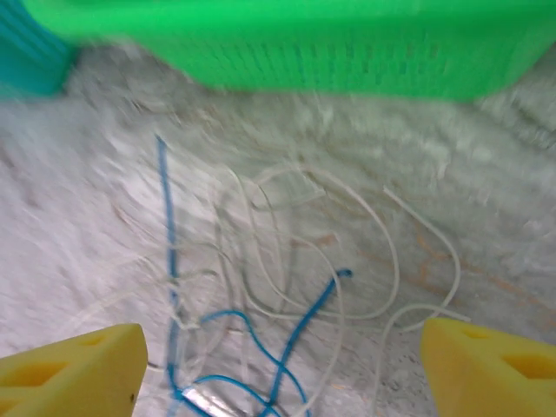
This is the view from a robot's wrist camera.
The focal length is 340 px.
> What's the along-axis gap between the gripper tips and the teal basket at pixel column 36, row 60?
A) 213 mm B) 464 mm
A)
> What's the end-effector-frame vertical offset between the gripper's line and the green basket at pixel column 418, row 48?
A) 72 mm up B) 72 mm down
A)
> Seen from my wrist camera, is the teal basket at pixel column 36, row 60 above or below my line, and how far?
A) 65 mm up B) 65 mm down
A)
> Sideways adjustment for the teal basket at pixel column 36, row 60?
A) 186 mm to the right B) 186 mm to the left
B)
> what sideways move puts the gripper in line with the green basket at pixel column 418, row 48?
A) 46 mm to the right B) 46 mm to the left
A)
